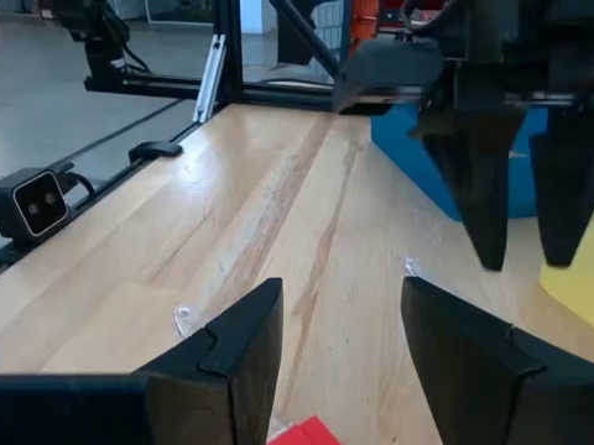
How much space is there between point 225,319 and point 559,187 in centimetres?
19.0

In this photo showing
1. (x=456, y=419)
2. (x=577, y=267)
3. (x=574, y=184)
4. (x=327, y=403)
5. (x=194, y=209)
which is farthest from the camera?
(x=194, y=209)

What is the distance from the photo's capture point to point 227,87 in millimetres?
683

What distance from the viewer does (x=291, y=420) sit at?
20.9 centimetres

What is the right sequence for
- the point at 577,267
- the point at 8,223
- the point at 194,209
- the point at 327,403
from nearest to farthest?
1. the point at 327,403
2. the point at 577,267
3. the point at 8,223
4. the point at 194,209

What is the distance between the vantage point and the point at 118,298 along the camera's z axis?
283mm

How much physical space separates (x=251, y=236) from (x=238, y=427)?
291mm

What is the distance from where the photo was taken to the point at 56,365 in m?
0.23

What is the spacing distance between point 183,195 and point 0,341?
0.671ft

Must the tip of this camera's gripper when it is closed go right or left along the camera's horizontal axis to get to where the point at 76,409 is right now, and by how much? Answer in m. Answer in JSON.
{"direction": "left", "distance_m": 0.032}

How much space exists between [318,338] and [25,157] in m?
2.73

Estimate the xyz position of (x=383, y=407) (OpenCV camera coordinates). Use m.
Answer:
(0.047, 0.101, 0.216)

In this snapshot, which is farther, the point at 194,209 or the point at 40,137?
the point at 40,137

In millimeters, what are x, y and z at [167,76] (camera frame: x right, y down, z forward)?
(-240, -272, 746)

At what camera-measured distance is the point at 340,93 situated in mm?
170

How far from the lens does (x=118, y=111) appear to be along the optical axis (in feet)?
10.29

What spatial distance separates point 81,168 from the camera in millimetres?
2298

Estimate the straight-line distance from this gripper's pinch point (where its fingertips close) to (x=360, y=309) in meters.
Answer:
0.18

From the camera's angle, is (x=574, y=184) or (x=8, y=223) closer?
(x=574, y=184)

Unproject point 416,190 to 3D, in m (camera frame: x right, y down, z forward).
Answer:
(0.130, -0.034, 0.433)

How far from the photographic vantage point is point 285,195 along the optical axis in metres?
0.42

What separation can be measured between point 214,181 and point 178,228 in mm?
97

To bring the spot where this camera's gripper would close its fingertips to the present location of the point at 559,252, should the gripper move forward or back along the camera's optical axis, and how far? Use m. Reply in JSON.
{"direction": "forward", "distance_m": 0.084}

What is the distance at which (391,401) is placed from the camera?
0.720 feet

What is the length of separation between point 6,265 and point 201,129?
0.34 metres

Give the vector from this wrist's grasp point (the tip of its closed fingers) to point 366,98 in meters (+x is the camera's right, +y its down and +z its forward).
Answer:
(0.014, -0.066, 0.042)

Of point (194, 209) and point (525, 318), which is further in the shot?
point (194, 209)
